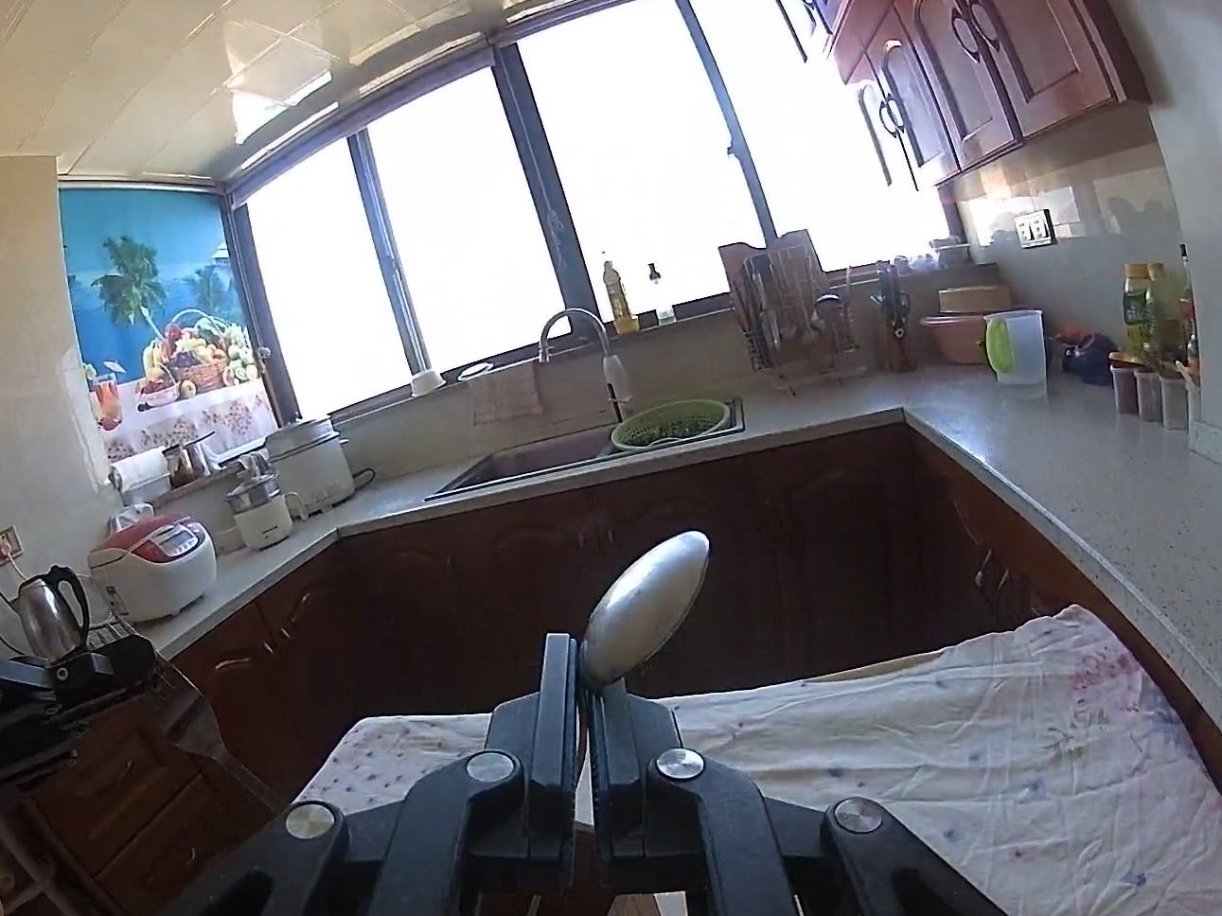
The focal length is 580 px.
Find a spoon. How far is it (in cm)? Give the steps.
Position in the image: (652, 596)
Endpoints: (584, 677), (705, 535)
Size in the image = √((705 − 584)² + (677 − 535)²) = 187 px
Physical size ≈ 3.5 cm
Distance = focal length × physical size ÷ size in the image = 580 × 3.5 ÷ 187 = 10.9 cm
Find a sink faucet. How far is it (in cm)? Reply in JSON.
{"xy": [615, 374], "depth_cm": 161.8}
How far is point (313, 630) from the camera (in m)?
1.358
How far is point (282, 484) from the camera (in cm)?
174.1
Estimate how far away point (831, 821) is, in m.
0.067
